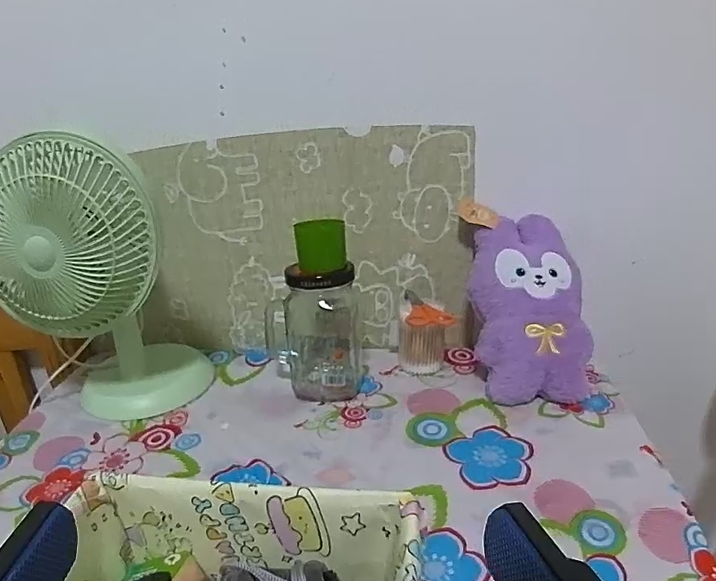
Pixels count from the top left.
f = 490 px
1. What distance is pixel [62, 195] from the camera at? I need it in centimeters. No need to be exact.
37 cm.
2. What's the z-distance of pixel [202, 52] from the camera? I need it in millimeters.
541 mm.
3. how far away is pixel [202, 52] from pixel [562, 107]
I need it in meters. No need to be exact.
0.44 m.
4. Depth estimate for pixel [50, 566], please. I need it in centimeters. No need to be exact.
7 cm.
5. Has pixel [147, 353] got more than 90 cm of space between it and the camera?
No.
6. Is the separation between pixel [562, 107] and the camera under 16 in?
No.
